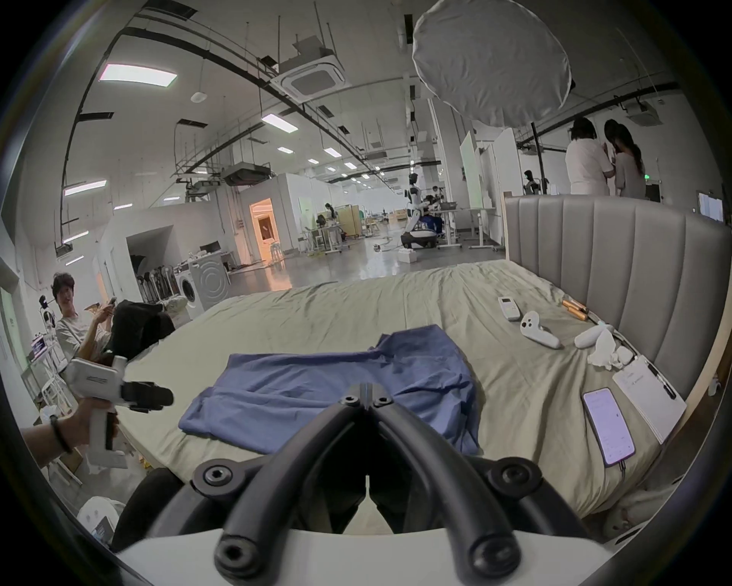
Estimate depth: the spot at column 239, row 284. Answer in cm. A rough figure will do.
about 471 centimetres
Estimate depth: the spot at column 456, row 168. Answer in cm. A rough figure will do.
about 484 centimetres
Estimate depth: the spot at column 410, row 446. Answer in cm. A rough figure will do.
about 6 centimetres
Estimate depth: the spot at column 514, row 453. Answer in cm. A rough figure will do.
about 21 centimetres
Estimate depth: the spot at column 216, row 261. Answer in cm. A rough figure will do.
about 252 centimetres
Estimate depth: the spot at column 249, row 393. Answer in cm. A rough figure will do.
about 43 centimetres
